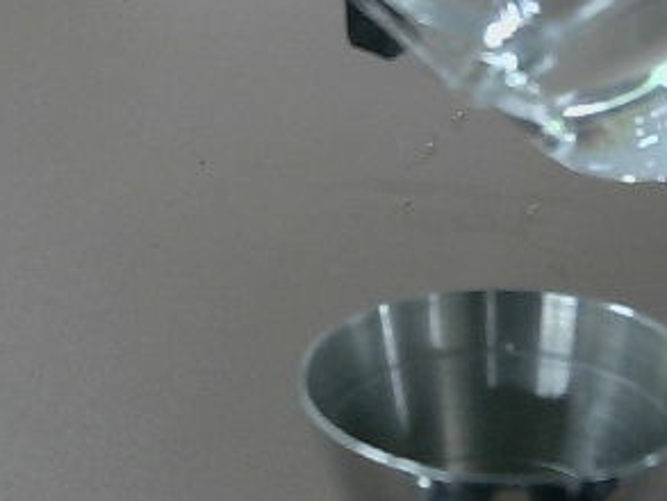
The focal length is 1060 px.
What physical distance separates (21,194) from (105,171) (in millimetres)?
35

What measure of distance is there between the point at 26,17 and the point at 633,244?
0.359 metres

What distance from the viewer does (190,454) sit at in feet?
1.119

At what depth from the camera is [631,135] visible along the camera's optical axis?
0.373 ft

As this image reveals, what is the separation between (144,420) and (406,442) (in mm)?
229

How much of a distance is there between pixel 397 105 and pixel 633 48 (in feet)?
1.237

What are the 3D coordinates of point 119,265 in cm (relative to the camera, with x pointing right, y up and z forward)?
(-8.2, -0.5, 41.4)

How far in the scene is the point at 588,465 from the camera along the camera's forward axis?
0.452 feet

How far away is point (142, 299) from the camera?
398mm

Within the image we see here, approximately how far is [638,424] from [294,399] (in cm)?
23.0

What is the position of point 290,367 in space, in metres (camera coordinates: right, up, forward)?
(-0.014, -0.040, 0.364)

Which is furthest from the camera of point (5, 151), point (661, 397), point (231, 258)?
point (5, 151)

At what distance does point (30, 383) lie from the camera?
372 mm

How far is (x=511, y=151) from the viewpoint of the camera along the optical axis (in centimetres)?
44.6

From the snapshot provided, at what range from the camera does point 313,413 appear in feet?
0.384

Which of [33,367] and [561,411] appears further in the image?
[33,367]

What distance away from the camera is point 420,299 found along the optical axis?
13.9 centimetres

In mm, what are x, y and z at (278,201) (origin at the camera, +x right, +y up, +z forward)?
(-22, 20, 436)

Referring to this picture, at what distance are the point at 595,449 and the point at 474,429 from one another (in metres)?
0.016

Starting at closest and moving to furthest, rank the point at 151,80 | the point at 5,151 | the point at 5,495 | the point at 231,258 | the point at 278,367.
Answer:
the point at 5,495, the point at 278,367, the point at 231,258, the point at 5,151, the point at 151,80

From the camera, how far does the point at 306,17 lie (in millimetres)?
553

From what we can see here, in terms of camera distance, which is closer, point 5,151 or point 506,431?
point 506,431

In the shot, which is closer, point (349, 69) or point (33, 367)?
point (33, 367)
